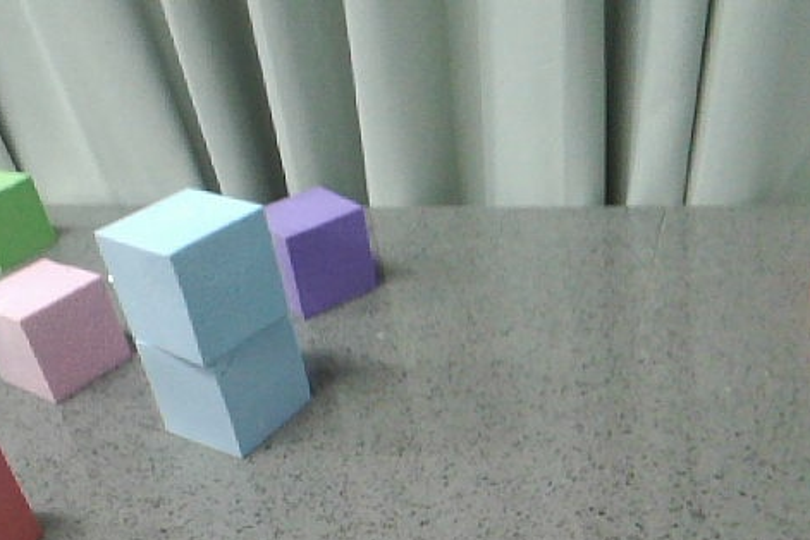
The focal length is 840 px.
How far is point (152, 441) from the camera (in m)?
0.476
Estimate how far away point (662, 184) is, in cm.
62.2
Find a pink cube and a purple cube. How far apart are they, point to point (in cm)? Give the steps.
Pink cube: at (47, 322), depth ≈ 50.3 cm
Purple cube: at (319, 227), depth ≈ 54.3 cm
Offset across the image ≈ 17.0 cm
Depth offset = 54.3 − 50.3 = 4.0 cm
Straight-line distance = √(offset across the image² + depth offset²) = √(17.0² + 4.0²) = 17.5 cm
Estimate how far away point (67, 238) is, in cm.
74.2
